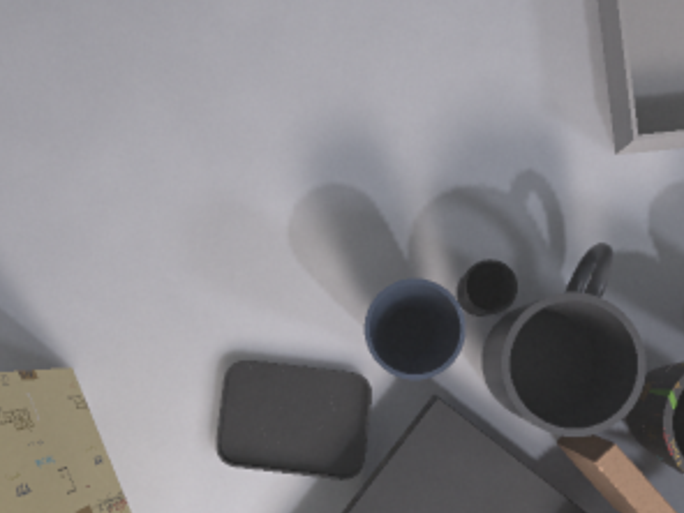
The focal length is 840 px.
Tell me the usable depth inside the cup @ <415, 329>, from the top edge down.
78mm
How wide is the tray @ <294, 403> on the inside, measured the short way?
64mm
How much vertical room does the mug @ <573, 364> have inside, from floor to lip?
88mm
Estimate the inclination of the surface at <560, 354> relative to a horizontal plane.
0°
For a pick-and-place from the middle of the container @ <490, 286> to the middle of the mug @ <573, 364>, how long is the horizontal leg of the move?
59mm
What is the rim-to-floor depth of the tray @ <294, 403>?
8mm
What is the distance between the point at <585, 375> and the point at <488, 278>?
87mm
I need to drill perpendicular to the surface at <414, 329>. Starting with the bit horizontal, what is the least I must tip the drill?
90°
